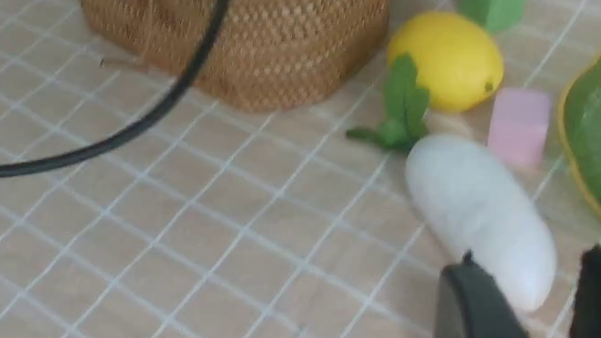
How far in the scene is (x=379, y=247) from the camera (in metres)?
0.545

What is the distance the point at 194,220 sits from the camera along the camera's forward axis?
1.871ft

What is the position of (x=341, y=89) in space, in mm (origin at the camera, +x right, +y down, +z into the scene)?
(32, -62, 644)

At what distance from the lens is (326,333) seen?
19.93 inches

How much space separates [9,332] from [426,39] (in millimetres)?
345

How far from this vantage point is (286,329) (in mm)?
510

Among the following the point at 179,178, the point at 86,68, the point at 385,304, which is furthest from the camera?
the point at 86,68

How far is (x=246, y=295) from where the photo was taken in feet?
1.730

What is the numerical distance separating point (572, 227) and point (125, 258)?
28.9 cm

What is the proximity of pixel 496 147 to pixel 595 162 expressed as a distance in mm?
62

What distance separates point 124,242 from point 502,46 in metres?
0.330

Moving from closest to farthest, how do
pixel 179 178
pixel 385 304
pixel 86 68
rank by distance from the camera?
pixel 385 304, pixel 179 178, pixel 86 68

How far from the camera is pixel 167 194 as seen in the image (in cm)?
58.8

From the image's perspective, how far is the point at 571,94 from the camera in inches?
22.44

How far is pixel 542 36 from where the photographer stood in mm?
667

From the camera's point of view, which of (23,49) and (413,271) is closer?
(413,271)

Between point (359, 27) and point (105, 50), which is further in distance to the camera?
point (105, 50)

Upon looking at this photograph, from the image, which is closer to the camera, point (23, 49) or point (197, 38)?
point (197, 38)

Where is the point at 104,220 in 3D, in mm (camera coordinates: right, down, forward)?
(-139, 37, 576)

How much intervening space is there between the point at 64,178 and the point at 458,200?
28.9cm

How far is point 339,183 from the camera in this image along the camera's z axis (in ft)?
1.911

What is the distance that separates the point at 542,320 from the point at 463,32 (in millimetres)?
203

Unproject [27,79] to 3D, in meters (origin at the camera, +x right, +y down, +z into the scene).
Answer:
(-0.233, -0.077, 0.686)
